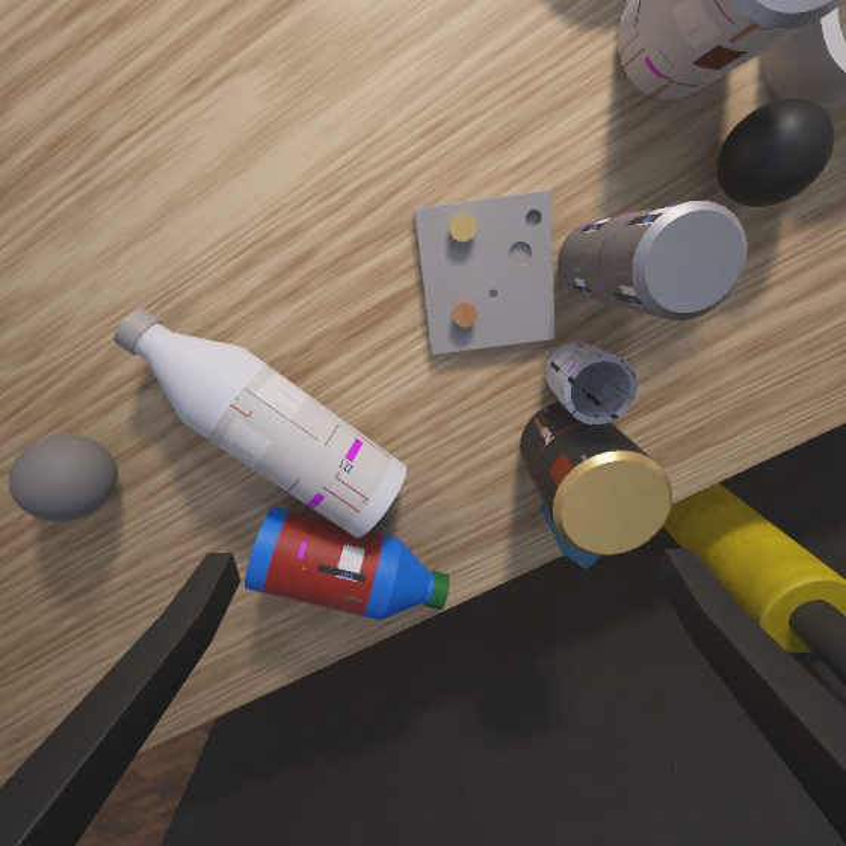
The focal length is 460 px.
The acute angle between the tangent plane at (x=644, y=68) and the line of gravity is 0°.
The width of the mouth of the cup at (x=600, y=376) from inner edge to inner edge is 4 cm.
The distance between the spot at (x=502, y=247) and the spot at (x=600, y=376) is 12 cm.
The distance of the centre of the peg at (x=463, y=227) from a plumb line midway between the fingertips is 9 cm.
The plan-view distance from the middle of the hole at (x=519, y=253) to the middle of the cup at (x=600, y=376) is 10 cm.
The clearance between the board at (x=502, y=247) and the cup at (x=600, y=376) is 1 cm.
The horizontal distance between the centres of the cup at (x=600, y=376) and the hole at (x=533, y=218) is 12 cm.
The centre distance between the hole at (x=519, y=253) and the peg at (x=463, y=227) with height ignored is 4 cm.
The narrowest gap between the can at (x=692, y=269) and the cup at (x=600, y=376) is 3 cm.
